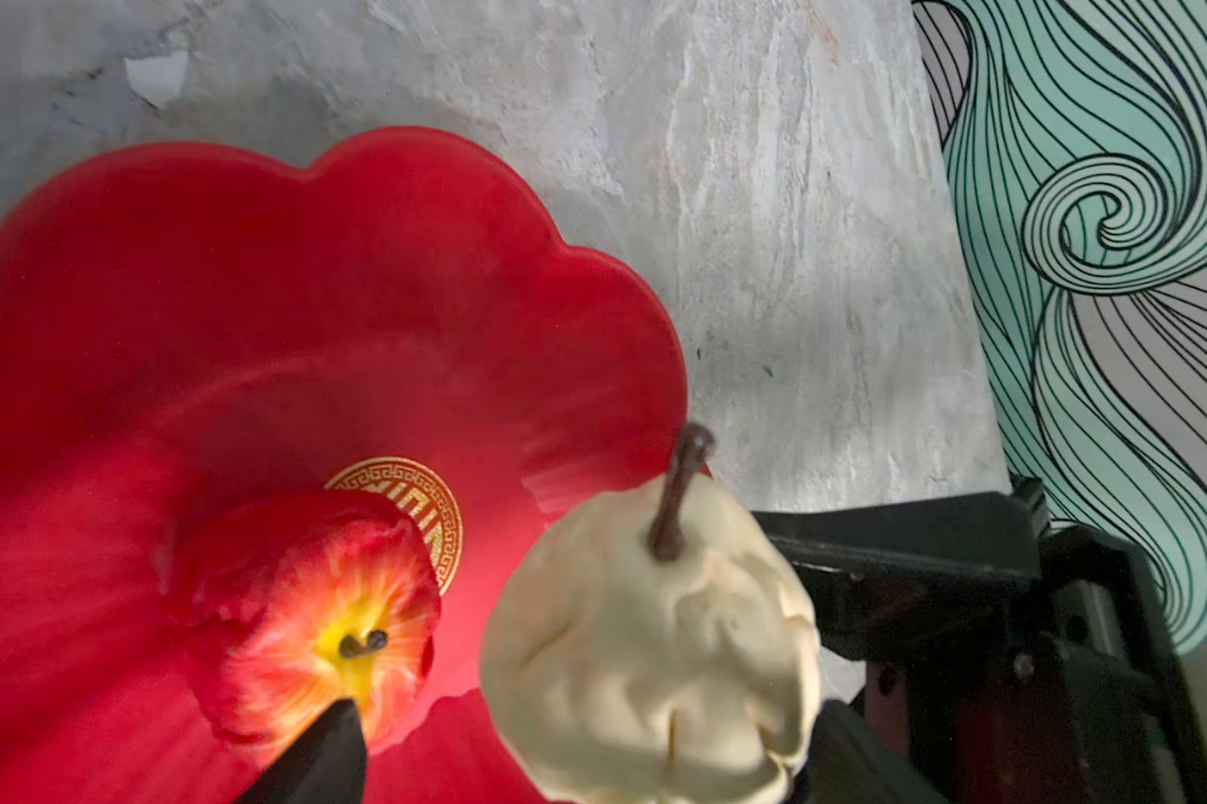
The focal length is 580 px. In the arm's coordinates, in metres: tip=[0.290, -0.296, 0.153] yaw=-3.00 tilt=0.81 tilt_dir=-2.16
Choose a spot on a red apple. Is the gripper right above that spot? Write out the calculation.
Red apple: pixel (302, 585)
Going straight down, the gripper lands at: (579, 711)
Gap right in the picture ≈ -0.030 m
Gap up in the picture ≈ 0.010 m
Picture right, in the arm's axes = (cos(yaw), sin(yaw)) = (cos(-3.00), sin(-3.00)) = (-0.990, -0.141)
Picture up, in the arm's axes = (-sin(yaw), cos(yaw)) = (0.141, -0.990)
Move = gap right × picture right + gap up × picture up = -0.030 × (-0.990, -0.141) + 0.010 × (0.141, -0.990) = (0.031, -0.006) m
Target = tip + move = (0.290, -0.296) + (0.031, -0.006) = (0.321, -0.302) m
Distance to move = √(0.031² + (-0.006)²) = 0.032 m
Lined up (within 0.02 m)? 0.032 ≥ 0.02, so no
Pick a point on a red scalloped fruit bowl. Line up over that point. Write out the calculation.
Red scalloped fruit bowl: pixel (239, 330)
Going straight down, the gripper lands at: (579, 711)
Gap right in the picture ≈ -0.044 m
Gap up in the picture ≈ 0.076 m
Picture right, in the arm's axes = (cos(yaw), sin(yaw)) = (cos(-3.00), sin(-3.00)) = (-0.990, -0.141)
Picture up, in the arm's axes = (-sin(yaw), cos(yaw)) = (0.141, -0.990)
Move = gap right × picture right + gap up × picture up = -0.044 × (-0.990, -0.141) + 0.076 × (0.141, -0.990) = (0.054, -0.069) m
Target = tip + move = (0.290, -0.296) + (0.054, -0.069) = (0.344, -0.365) m
Distance to move = √(0.054² + (-0.069)²) = 0.088 m
Lined up already (within 0.02 m)? 0.088 ≥ 0.02, so no
